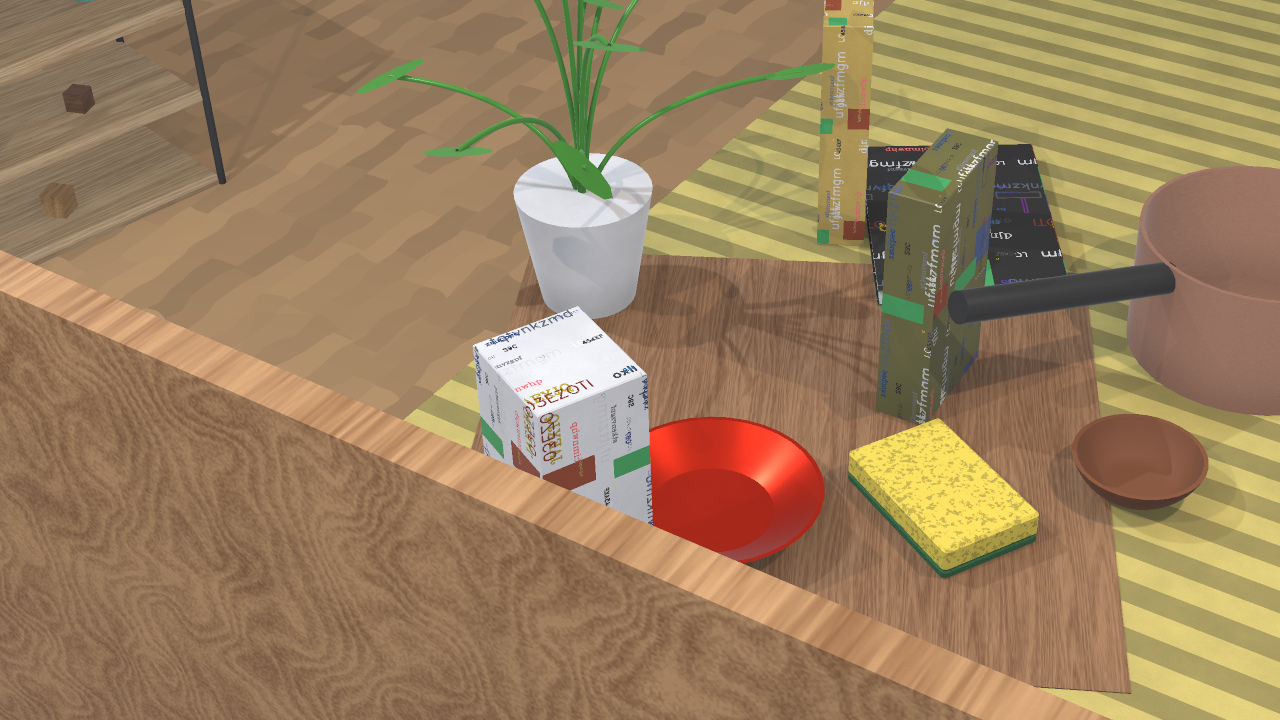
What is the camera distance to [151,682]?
2.824ft

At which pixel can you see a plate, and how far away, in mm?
[733,486], 1217 mm

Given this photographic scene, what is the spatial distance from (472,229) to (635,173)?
4.337ft

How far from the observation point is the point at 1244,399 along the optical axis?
1259mm

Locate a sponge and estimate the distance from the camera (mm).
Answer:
[942, 497], 1172 mm

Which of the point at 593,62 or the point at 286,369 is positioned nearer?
the point at 286,369

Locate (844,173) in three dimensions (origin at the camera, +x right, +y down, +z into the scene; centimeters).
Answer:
(15.4, -14.0, 140.5)

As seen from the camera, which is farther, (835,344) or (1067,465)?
(835,344)

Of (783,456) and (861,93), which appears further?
(861,93)

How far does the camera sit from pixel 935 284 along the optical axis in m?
1.193

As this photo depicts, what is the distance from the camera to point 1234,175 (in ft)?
4.397

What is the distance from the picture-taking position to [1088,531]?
46.39 inches

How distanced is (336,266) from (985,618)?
1634mm

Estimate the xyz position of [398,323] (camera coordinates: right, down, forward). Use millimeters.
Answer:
(-322, -49, 2489)

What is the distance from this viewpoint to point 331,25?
3.184m

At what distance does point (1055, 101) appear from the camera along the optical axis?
5.281 ft

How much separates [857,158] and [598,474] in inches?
18.59

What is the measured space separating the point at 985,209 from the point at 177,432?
26.25 inches

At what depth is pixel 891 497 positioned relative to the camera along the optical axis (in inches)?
46.31
